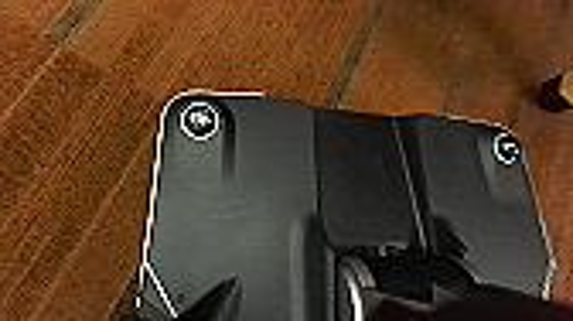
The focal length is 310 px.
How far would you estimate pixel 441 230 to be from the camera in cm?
49.3

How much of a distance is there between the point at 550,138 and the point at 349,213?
0.921 meters

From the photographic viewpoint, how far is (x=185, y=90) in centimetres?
72.5

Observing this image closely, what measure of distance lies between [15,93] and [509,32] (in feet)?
4.576

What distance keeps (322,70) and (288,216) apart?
51.7 centimetres

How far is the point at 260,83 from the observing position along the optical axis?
30.54 inches

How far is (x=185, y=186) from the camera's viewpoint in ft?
1.370

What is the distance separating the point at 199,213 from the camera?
41.3 cm

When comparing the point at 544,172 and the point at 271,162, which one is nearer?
the point at 271,162

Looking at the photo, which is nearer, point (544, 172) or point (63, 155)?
point (63, 155)

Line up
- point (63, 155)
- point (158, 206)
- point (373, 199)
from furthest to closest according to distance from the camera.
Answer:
point (63, 155)
point (373, 199)
point (158, 206)

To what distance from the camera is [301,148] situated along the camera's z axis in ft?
1.531

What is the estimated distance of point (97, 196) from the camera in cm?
64.0

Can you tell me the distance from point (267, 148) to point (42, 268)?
0.513m

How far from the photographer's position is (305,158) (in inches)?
18.23

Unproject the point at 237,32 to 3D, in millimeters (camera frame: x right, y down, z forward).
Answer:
(-125, -324, 785)

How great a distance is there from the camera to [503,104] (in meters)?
0.973

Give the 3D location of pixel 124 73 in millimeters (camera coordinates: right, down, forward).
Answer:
(-365, -197, 700)

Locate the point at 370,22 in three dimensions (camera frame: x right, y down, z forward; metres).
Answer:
(0.243, -0.401, 0.898)

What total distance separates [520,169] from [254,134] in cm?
48.6

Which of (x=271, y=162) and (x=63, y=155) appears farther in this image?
(x=63, y=155)

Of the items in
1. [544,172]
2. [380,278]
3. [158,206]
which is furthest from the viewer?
[544,172]

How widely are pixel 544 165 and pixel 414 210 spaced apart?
2.491 ft
